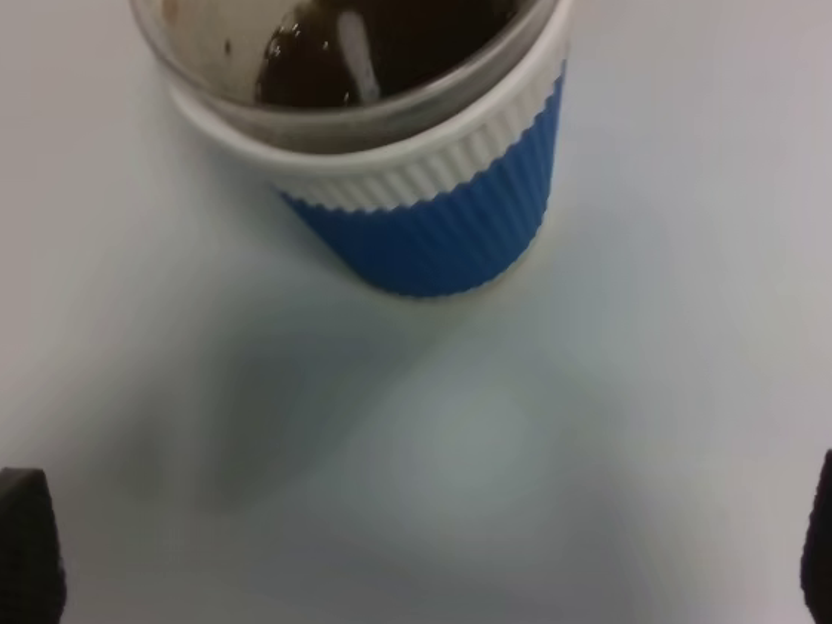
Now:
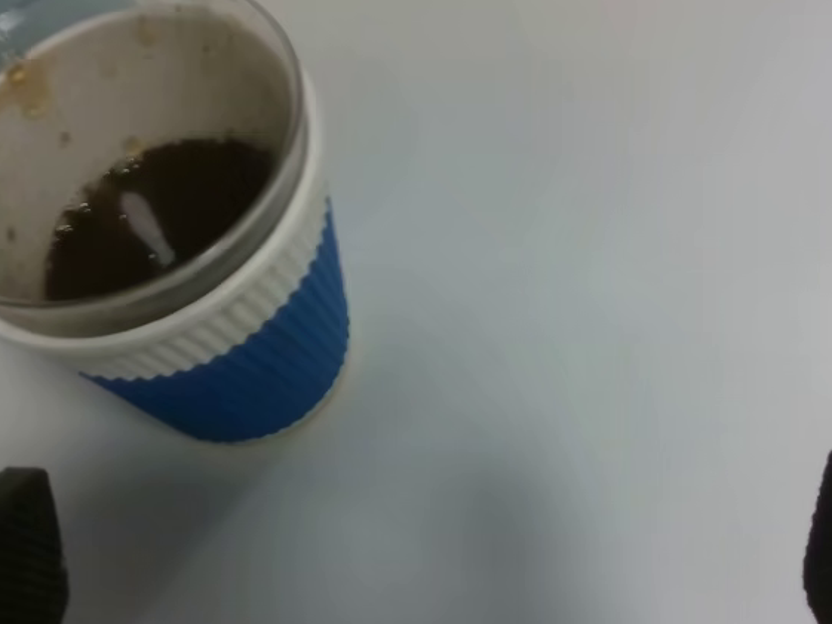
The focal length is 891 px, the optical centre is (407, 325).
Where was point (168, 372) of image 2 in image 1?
[369, 208]
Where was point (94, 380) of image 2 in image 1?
[292, 203]
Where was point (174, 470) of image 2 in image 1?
[346, 316]
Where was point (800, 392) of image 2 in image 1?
out of view
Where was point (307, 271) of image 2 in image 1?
[531, 124]
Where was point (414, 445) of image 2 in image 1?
[595, 327]
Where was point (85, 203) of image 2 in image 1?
[296, 25]
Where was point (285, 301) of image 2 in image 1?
[502, 153]
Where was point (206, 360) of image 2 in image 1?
[410, 203]
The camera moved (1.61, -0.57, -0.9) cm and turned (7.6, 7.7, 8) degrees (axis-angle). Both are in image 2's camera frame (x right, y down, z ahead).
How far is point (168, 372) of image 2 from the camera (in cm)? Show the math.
Match in image 1: (369, 208)
Lens distortion: small
With the camera's turn undone = (369, 208) rotated by (-7.6, -7.7, -8) degrees = (241, 341)
Disparity in x = 241 − 168 = 73 px
Pixels from centre = 241 − 407 = -166 px
Depth = (focal length × move right − pixels from centre × move ahead) ÷ disparity = (891 × 1.61 − (-166) × (-0.9)) ÷ 73 = (1434.51 − 149.4) ÷ 73 = 1285.11 ÷ 73 = 17.6 cm
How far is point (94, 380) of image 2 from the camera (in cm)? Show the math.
Match in image 1: (292, 203)
Lens distortion: small
With the camera's turn undone = (292, 203) rotated by (-7.6, -7.7, -8) degrees = (161, 346)
Disparity in x = 161 − 94 = 67 px
Pixels from centre = 161 − 407 = -246 px
Depth = (focal length × move right − pixels from centre × move ahead) ÷ disparity = (891 × 1.61 − (-246) × (-0.9)) ÷ 67 = (1434.51 − 221.4) ÷ 67 = 1213.11 ÷ 67 = 18.1 cm
